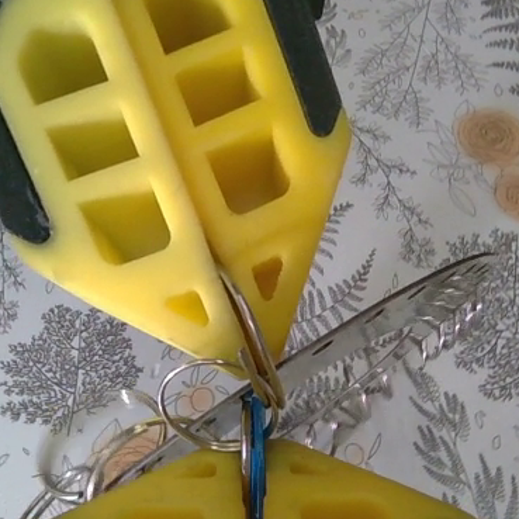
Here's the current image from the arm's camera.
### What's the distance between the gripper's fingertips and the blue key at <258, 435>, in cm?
1.0 cm

